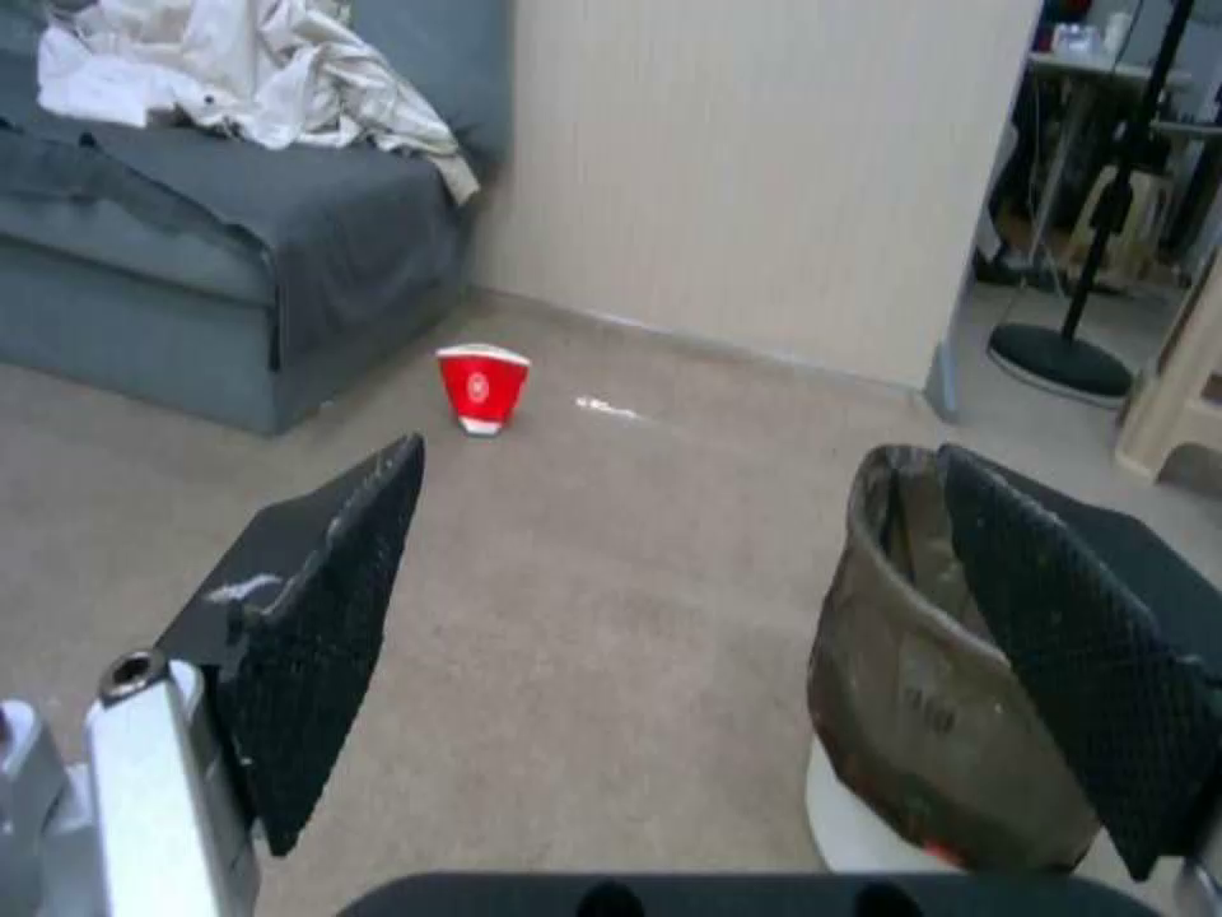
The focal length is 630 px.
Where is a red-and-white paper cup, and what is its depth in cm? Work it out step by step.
Pixel: (481, 373)
Edge pixels: (447, 390), (521, 390)
Span in the image = 521 - 447 = 74 px
True span ≈ 12.2 cm
Depth = focal length * true span / span in the image = 630 * 12.2 / 74 = 103.9 cm
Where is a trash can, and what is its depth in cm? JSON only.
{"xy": [931, 730], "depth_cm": 45.3}
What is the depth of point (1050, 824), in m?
0.43
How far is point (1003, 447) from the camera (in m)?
1.38
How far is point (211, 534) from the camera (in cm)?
73.0
